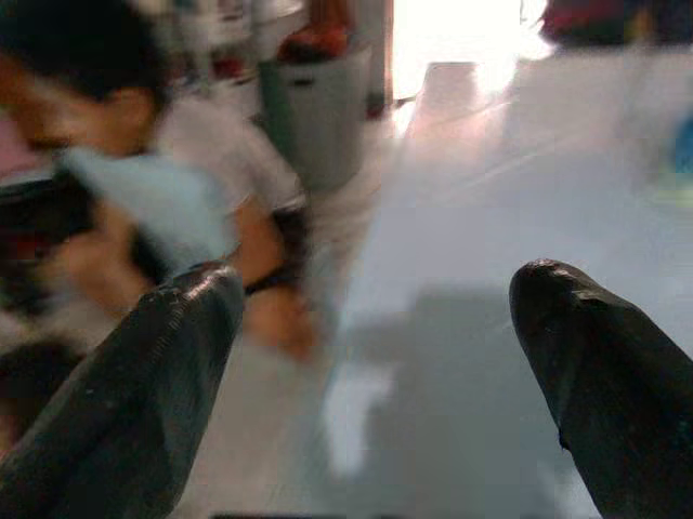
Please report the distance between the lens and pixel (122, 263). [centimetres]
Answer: 87.3 cm
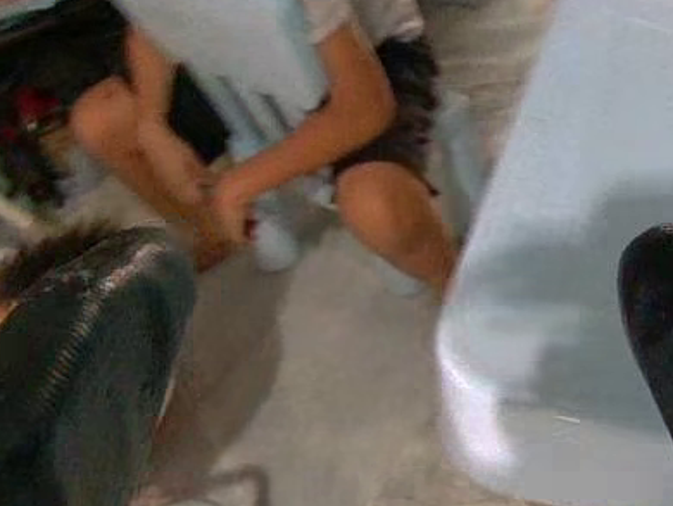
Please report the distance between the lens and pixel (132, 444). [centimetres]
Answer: 8.2 cm
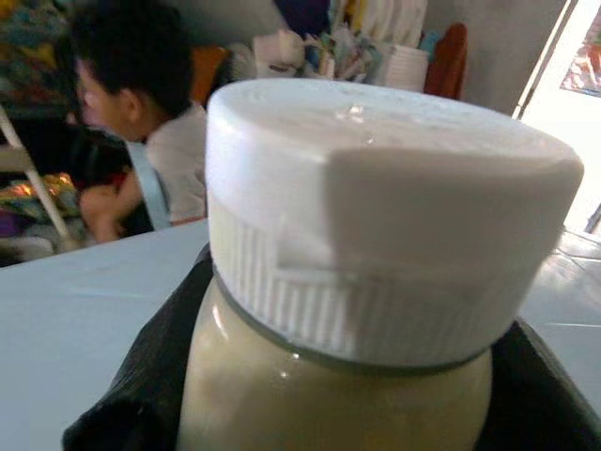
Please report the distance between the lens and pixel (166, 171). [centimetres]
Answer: 65.7 cm
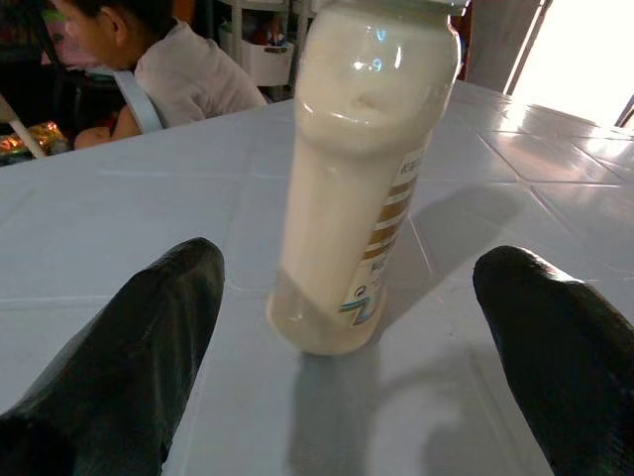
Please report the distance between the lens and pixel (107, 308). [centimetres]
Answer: 6.7 cm
